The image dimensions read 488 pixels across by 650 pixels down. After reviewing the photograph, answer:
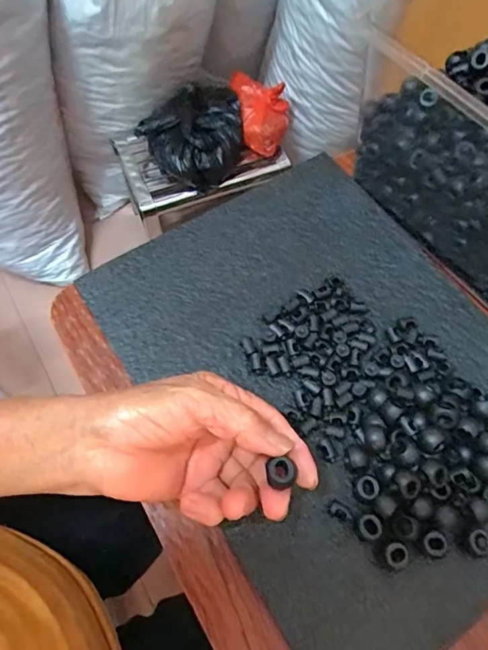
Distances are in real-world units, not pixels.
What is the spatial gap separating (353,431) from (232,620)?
0.447ft

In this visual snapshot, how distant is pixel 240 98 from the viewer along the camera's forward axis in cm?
85.6

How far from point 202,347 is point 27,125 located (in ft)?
2.100

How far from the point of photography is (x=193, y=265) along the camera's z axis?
372 millimetres

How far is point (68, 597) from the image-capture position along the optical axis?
0.337 m

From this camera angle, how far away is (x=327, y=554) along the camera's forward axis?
287 mm

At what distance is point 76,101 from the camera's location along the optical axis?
891 mm

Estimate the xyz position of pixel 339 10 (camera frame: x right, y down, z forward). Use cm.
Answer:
(13.9, -45.9, 69.1)

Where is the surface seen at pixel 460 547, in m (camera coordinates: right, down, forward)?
(0.132, 0.135, 0.289)

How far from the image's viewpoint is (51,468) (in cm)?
25.4

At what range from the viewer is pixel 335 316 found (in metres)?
0.352

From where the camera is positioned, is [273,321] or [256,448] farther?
[273,321]

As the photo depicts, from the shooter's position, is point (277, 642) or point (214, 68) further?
point (214, 68)

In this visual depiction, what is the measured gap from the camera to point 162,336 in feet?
1.145

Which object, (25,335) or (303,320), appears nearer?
(303,320)

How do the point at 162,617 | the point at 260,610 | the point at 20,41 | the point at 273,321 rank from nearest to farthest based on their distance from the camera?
the point at 260,610, the point at 273,321, the point at 162,617, the point at 20,41

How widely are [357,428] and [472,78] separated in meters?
0.304

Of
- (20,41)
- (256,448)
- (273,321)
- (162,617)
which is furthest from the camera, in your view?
(20,41)

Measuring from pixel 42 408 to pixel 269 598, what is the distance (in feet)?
0.569

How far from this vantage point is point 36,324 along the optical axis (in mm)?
1053

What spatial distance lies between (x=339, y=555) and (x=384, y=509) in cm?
3.9

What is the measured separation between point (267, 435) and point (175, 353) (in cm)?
11.5

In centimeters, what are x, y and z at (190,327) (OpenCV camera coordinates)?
(-4.0, 0.2, 35.3)
